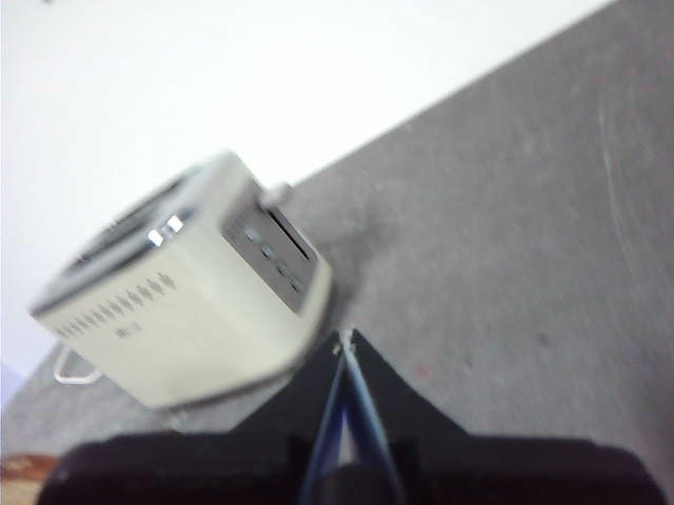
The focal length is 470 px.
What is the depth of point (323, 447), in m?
0.087
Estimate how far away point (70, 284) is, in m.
0.420
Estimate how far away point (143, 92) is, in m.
0.815
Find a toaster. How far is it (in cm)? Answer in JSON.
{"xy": [195, 299], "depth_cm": 38.6}
